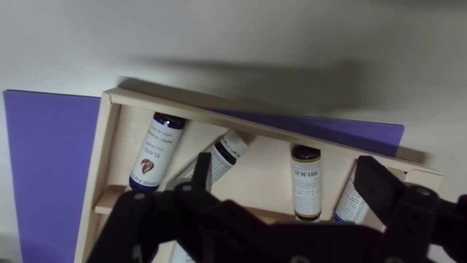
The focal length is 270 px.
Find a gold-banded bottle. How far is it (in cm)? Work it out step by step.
Location: (306, 186)
Edges: (291, 182), (322, 181)
Size in pixels = sqrt((322 - 291)^2 + (182 - 181)^2) = 31 px
Actual size ≈ 2.6 cm
Distance = focal length * actual size / size in pixels = 270 * 2.6 / 31 = 22.6 cm
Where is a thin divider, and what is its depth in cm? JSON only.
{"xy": [108, 200], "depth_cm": 21.1}
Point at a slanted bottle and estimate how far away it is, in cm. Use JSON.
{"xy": [222, 164], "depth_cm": 20.7}
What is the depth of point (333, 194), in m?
0.25
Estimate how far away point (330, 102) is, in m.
0.23
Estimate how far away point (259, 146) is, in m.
0.23
